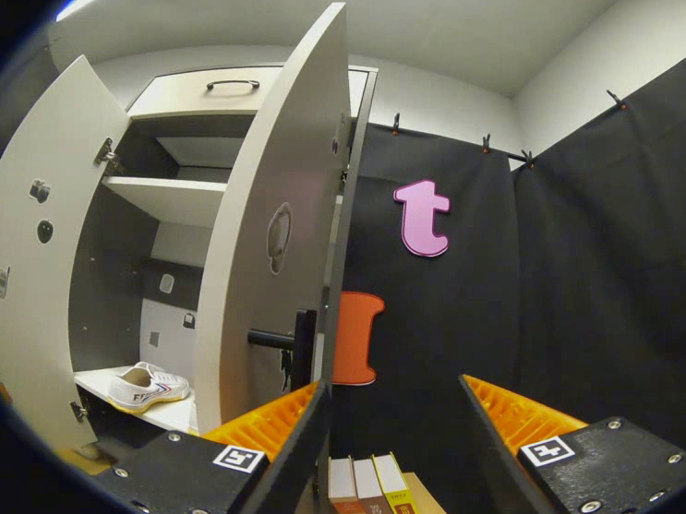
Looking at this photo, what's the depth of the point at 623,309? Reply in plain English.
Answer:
449 mm, roughly.
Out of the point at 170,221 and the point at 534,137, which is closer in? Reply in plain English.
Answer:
The point at 170,221 is nearer the lens.
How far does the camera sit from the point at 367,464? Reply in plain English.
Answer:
The point at 367,464 sits about 490 mm away.
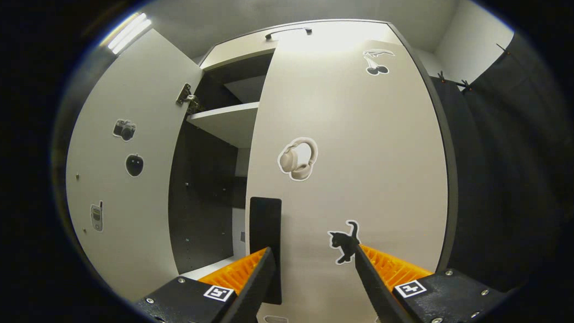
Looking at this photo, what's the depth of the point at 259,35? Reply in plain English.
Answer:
358 mm, roughly.
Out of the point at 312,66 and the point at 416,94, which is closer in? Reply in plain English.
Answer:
The point at 416,94 is nearer the lens.
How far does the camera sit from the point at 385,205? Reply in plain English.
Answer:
The point at 385,205 sits about 165 mm away.
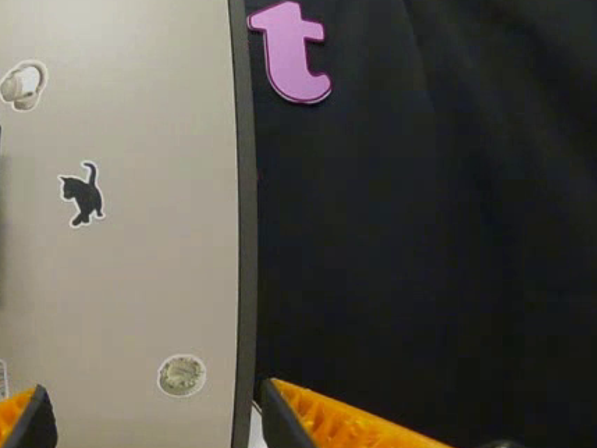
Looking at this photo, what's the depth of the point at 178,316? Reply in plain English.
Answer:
361 mm, roughly.
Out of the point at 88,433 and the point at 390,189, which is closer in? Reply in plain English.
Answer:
The point at 88,433 is nearer the lens.
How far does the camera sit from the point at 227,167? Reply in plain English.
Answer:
The point at 227,167 sits about 381 mm away.
